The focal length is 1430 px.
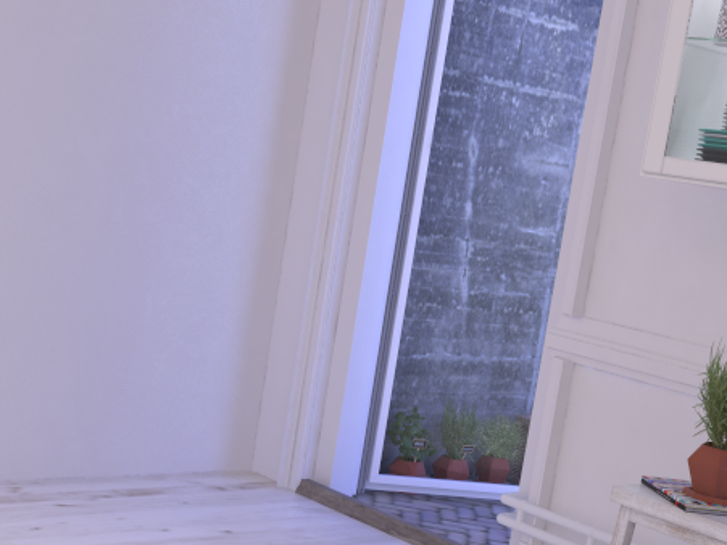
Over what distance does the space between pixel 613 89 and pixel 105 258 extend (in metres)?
1.70

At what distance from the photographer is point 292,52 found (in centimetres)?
495

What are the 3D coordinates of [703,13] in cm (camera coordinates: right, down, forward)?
(79, -60, 335)

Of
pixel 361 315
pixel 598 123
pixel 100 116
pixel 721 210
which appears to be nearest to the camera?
pixel 721 210

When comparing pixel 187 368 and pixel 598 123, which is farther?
pixel 187 368

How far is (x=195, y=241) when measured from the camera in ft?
15.8

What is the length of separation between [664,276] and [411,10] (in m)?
1.43

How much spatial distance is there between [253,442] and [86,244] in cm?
104

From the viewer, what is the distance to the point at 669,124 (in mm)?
3399

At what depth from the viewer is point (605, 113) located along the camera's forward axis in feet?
13.1

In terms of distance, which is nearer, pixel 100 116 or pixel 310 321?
pixel 100 116

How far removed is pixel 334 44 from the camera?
4930 mm

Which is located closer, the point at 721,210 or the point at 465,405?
the point at 721,210

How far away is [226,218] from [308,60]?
629 millimetres

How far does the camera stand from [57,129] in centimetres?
440

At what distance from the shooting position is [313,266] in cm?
488

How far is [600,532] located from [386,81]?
173 cm

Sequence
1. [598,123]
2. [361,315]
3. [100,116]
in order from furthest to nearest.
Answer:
[361,315], [100,116], [598,123]

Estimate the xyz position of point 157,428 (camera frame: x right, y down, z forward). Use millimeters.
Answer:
(-701, 529, 4831)

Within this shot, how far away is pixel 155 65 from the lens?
460 centimetres

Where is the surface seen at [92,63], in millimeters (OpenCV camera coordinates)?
(-837, -643, 4450)

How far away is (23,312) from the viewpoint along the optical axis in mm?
4425

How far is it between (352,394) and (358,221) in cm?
59
